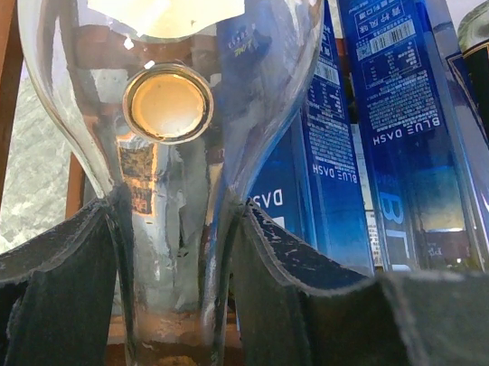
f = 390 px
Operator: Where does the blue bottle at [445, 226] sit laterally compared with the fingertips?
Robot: 14.8 cm to the right
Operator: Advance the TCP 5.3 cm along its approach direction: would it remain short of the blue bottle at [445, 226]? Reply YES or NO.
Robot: NO
